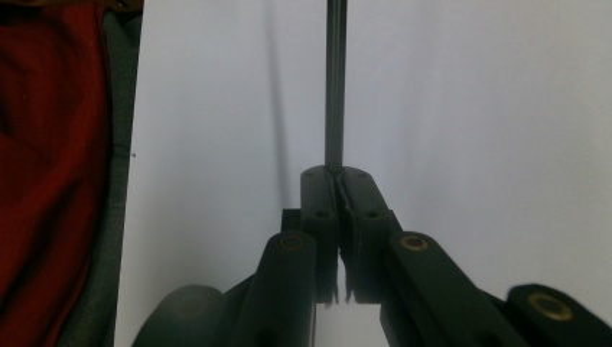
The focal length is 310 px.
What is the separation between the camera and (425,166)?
0.175 m

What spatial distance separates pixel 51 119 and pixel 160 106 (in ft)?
0.393

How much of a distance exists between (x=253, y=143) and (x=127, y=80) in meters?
0.153

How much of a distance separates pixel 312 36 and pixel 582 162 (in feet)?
0.557

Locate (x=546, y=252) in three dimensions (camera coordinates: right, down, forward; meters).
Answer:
(0.130, 0.043, 0.167)

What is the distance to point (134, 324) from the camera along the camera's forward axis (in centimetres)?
16.3

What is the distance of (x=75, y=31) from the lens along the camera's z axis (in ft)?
0.877

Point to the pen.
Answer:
(334,80)

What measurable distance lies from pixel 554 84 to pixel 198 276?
230mm

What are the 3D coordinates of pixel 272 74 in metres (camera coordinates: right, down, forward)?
(-0.020, -0.058, 0.185)

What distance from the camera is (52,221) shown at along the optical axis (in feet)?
0.685

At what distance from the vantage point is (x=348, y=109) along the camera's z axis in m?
0.181

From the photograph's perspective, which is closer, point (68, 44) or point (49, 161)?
point (49, 161)

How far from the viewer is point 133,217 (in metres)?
0.172

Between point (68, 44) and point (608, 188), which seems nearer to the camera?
point (608, 188)

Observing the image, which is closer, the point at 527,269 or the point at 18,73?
the point at 527,269

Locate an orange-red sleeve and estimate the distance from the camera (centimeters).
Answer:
[49,180], 20.7 centimeters

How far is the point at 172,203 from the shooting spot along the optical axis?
0.568 feet

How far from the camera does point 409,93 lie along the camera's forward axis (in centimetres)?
18.2
